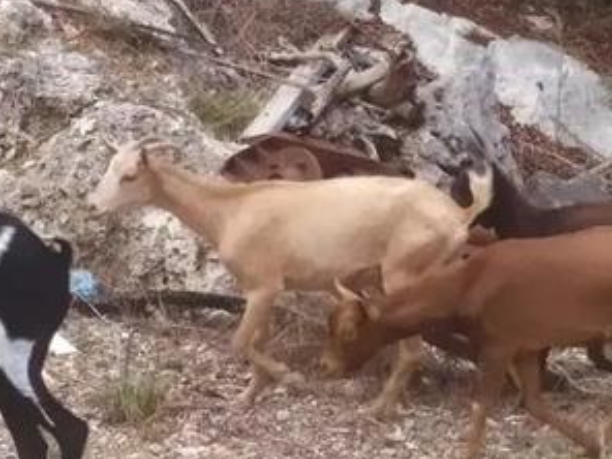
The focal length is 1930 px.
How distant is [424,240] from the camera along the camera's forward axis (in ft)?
24.6

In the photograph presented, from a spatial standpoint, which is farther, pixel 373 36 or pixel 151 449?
pixel 373 36

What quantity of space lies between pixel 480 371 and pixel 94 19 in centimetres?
360

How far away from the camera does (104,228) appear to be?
8782mm

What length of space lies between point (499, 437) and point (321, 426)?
0.69m

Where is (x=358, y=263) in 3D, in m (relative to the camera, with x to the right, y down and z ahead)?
(0.21, 0.13, 7.54)

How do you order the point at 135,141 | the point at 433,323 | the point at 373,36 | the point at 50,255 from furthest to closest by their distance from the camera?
the point at 373,36 → the point at 135,141 → the point at 433,323 → the point at 50,255

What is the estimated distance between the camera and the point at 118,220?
8805mm

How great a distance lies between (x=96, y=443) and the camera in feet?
23.7

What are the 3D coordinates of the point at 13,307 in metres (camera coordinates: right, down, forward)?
(-0.91, 0.24, 5.97)

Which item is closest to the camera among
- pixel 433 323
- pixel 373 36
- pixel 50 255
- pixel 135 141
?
pixel 50 255

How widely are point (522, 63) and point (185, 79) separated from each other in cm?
211

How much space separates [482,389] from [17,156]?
299 cm

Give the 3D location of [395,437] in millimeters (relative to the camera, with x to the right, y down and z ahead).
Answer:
(347, 802, 7468)

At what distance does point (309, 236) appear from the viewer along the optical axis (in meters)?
7.56

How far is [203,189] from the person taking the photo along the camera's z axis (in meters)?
7.77

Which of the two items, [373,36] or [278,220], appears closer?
[278,220]

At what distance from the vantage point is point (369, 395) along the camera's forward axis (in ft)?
25.9

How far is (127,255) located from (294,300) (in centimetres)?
81

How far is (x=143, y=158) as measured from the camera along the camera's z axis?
7.78 m

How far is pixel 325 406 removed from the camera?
774cm

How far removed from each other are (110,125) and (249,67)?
1128 millimetres

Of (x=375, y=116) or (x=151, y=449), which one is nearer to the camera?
(x=151, y=449)
